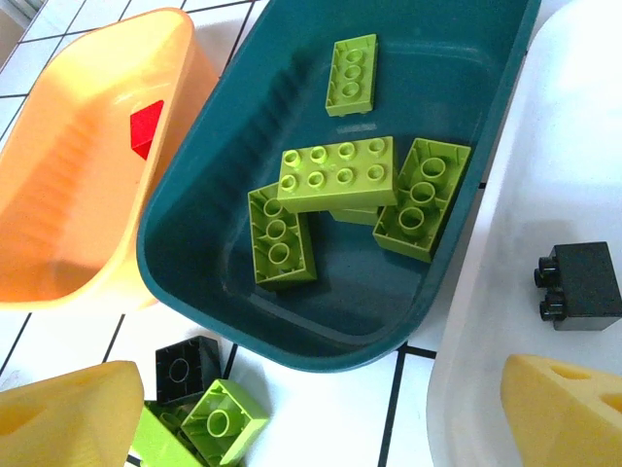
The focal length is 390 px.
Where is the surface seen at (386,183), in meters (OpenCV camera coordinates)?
(0.037, -0.027, 0.190)

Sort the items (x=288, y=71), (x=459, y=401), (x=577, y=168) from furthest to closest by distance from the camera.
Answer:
(x=288, y=71) > (x=577, y=168) > (x=459, y=401)

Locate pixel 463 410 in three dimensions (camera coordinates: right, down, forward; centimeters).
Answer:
(7.0, 7.9, 17.5)

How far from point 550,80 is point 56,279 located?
36.9 cm

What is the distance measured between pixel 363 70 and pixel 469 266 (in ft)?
0.604

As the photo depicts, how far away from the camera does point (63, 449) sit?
0.067m

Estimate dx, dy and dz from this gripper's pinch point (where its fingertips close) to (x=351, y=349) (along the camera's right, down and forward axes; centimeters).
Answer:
(1.9, 2.5, 11.0)

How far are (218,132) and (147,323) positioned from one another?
0.140 meters

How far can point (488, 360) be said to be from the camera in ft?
0.595

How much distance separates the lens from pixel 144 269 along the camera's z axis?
0.198 m

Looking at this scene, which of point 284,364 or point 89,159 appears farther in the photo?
point 89,159

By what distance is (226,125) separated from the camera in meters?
0.246

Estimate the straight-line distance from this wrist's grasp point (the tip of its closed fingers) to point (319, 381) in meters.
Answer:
0.125

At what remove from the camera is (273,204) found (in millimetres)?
240

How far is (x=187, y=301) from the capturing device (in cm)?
18.7

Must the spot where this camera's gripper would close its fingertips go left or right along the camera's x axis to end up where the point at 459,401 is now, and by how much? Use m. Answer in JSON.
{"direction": "right", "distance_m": 0.066}

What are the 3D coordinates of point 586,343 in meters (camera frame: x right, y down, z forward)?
(0.125, 0.048, 0.172)

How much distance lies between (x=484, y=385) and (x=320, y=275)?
103 millimetres

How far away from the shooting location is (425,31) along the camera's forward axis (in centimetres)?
26.3

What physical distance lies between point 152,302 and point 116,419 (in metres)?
0.192

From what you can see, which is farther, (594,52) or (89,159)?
(89,159)

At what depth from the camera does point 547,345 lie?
177mm

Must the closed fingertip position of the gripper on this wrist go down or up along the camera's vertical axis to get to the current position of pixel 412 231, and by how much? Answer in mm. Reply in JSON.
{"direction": "up", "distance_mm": 38}

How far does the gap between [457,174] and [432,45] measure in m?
0.118

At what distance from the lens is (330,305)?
22.1 centimetres

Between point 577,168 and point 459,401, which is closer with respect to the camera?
point 459,401

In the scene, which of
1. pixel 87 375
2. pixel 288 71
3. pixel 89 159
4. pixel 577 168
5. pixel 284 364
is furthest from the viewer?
pixel 89 159
